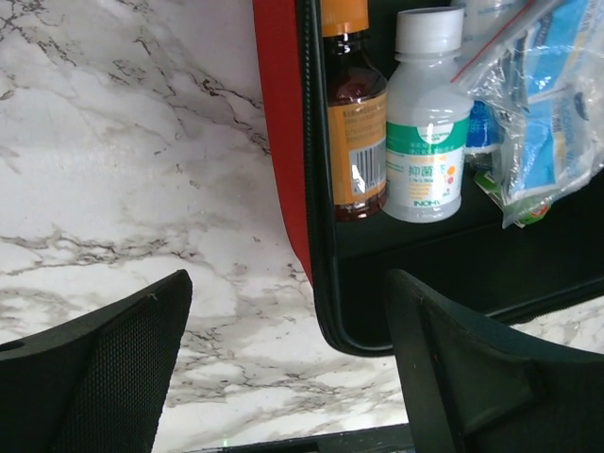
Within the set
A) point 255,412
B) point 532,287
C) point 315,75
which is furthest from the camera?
point 255,412

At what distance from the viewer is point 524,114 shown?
0.18 metres

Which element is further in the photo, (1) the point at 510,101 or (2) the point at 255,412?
(2) the point at 255,412

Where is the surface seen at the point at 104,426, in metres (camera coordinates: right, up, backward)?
(-0.046, -0.045, -0.084)

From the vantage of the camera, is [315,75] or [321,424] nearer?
[315,75]

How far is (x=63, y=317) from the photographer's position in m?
0.23

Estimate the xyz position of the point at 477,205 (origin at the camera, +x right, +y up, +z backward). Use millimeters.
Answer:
(124, 19, -266)

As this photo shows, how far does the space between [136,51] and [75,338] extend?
0.14 meters

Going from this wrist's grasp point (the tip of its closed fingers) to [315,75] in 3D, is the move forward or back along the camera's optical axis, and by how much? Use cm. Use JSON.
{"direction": "back", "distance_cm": 3.7}

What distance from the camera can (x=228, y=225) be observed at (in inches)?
8.97

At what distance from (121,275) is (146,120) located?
0.322ft

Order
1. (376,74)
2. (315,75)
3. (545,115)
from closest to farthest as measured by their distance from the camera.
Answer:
(315,75), (376,74), (545,115)

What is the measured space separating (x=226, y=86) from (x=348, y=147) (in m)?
0.07

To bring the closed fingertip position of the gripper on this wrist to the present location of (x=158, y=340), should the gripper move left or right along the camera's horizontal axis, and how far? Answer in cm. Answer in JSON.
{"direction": "left", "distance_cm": 3.9}

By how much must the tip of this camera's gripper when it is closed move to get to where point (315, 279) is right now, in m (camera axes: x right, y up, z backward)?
(0.011, -0.002, -0.006)

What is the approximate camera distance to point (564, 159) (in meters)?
0.19

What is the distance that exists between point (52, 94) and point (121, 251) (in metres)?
0.09

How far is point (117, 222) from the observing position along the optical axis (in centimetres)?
20.7

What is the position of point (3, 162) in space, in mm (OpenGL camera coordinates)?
(-145, 33, -176)

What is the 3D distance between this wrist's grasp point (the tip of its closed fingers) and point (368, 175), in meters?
0.06

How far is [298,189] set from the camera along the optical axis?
0.14 metres

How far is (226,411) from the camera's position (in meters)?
0.33

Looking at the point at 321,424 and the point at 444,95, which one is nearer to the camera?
the point at 444,95

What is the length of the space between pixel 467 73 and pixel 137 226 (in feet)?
0.61

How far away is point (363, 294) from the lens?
0.760 feet

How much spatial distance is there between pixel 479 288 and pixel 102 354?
21.0cm

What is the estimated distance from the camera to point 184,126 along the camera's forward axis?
0.624 ft
